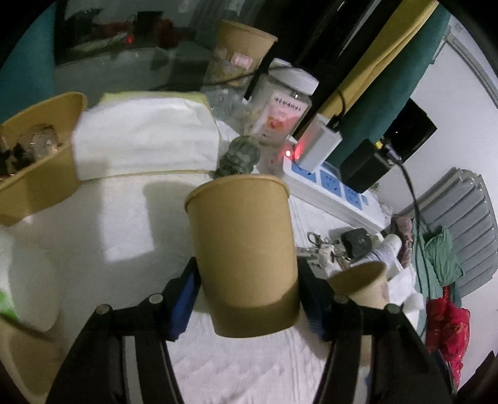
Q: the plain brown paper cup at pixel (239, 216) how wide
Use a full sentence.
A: The plain brown paper cup at pixel (239, 216) measures 0.051 m across.
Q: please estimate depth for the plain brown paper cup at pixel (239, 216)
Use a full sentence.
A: In camera coordinates, the plain brown paper cup at pixel (239, 216) has a depth of 0.087 m.
